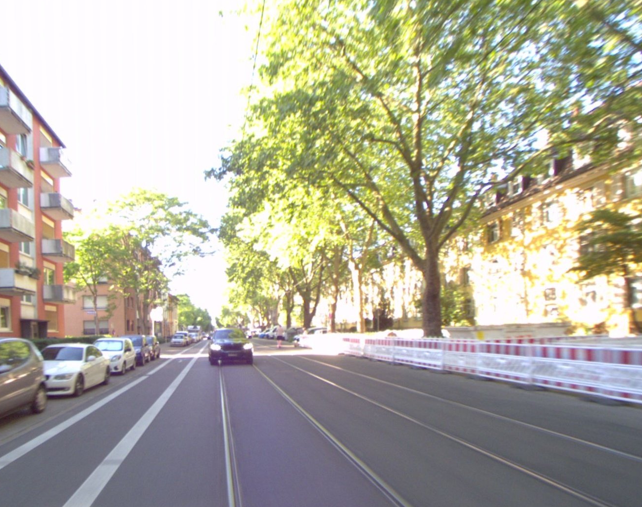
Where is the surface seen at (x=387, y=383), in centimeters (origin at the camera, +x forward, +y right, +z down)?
(1323, 180, 380)

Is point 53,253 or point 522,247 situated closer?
point 53,253

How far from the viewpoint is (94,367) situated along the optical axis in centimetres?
1145

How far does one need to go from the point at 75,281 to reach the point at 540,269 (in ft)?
129

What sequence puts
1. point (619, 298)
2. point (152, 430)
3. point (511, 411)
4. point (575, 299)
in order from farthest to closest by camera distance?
point (575, 299) → point (619, 298) → point (511, 411) → point (152, 430)

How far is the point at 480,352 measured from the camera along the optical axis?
45.3 feet

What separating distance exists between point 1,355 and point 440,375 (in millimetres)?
12930

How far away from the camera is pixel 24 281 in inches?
731

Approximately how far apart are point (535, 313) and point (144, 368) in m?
27.8

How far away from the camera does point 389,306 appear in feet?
189

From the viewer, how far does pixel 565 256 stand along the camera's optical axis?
33.3 m

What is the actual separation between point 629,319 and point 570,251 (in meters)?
5.86

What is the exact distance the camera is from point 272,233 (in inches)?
1297

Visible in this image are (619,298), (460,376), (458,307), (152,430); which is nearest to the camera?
(152,430)

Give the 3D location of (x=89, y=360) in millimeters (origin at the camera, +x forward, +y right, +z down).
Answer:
(11073, -6421, 2901)

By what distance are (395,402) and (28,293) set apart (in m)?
18.2

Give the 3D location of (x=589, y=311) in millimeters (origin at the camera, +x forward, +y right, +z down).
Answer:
(30920, 15313, 3873)

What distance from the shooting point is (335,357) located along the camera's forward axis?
81.1 feet

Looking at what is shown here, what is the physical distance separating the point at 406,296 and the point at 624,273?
31134 mm

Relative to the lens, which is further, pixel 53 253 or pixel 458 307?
pixel 458 307

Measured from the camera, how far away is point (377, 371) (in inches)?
658

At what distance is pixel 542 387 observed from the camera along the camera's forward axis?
1131 cm

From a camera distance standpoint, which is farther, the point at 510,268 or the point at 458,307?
the point at 458,307
